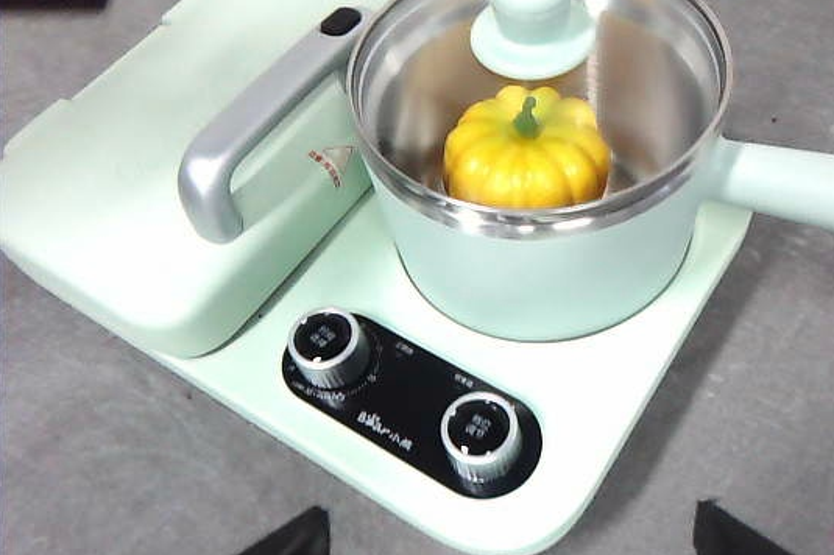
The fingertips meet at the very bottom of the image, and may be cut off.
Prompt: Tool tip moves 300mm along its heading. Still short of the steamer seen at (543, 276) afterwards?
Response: no

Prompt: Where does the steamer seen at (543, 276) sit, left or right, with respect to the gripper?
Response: Looks like right.

